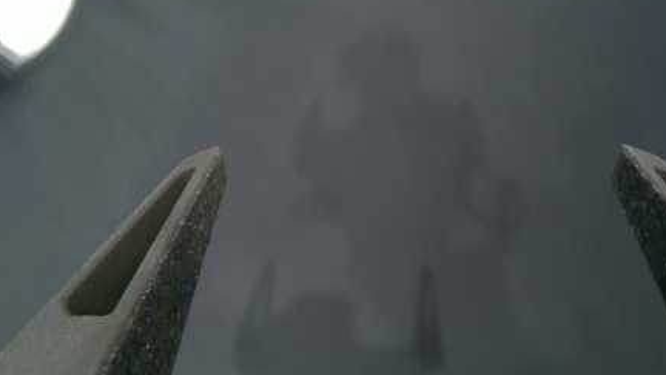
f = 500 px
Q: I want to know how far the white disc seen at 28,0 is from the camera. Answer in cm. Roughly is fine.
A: 35cm
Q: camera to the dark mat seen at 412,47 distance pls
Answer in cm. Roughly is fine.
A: 36cm
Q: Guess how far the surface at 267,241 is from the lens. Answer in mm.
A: 334mm
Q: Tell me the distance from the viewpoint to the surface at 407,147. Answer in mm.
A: 351mm
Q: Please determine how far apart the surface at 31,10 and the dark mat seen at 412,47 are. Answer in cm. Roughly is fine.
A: 26cm
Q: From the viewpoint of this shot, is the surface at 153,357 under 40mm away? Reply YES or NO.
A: NO
